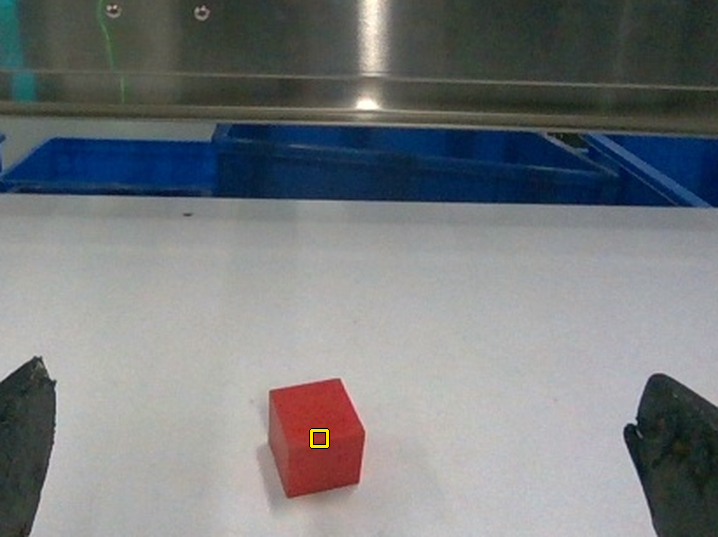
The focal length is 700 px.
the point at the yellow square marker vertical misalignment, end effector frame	0.157m down
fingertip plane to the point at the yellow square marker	0.140m
